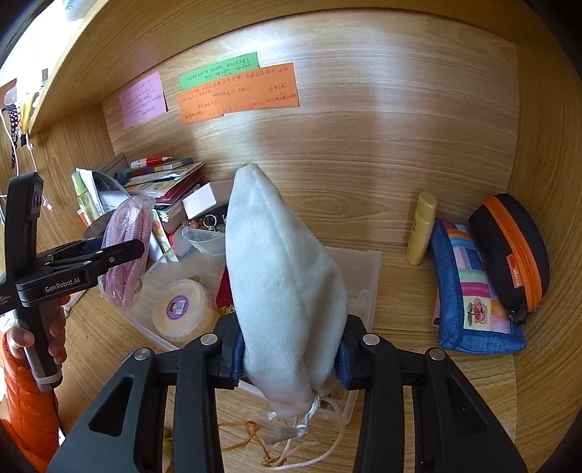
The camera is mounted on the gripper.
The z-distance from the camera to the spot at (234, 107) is 28.3 centimeters.
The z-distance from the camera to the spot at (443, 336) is 16.0 centimeters.
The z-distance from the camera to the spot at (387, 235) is 33.2 centimeters.
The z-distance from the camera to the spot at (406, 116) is 22.0 centimeters.
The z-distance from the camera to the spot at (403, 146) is 24.5 centimeters.
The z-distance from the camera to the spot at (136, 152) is 39.0 centimeters.
